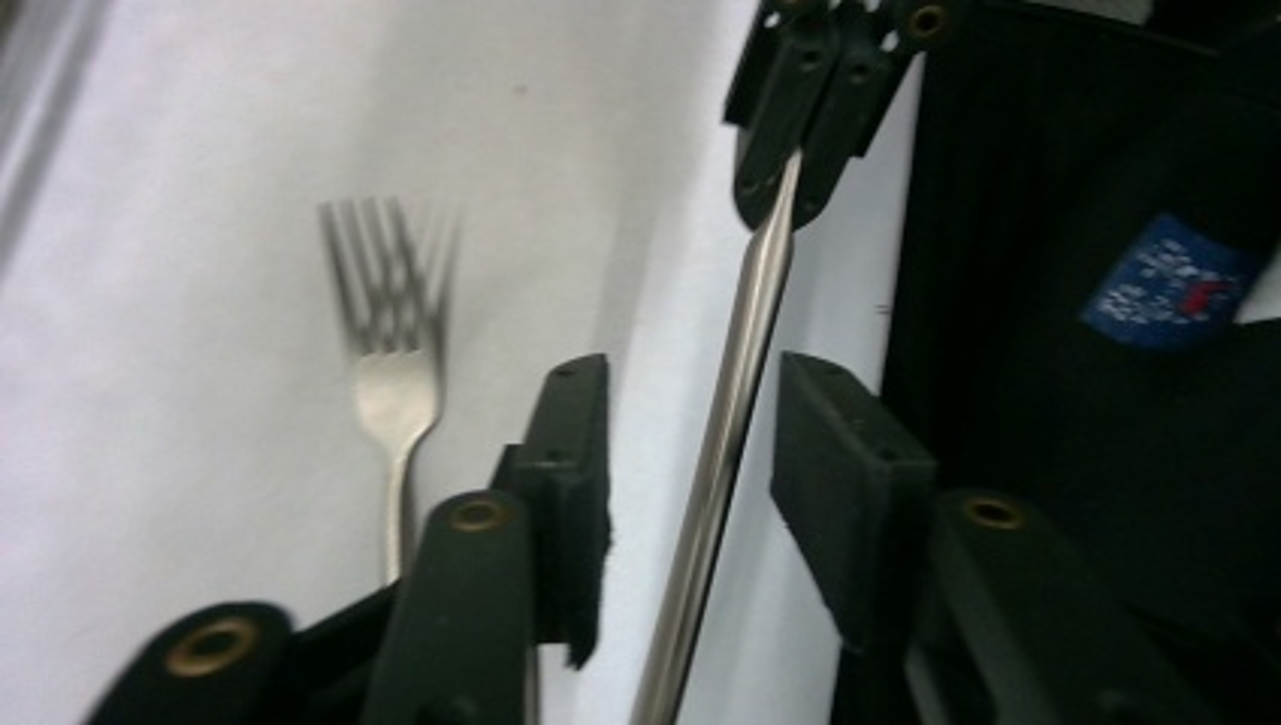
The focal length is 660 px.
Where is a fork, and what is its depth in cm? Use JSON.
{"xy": [394, 321], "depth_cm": 18.0}
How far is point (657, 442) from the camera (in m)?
0.176
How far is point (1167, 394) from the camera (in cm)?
18.9
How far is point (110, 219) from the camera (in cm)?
18.2
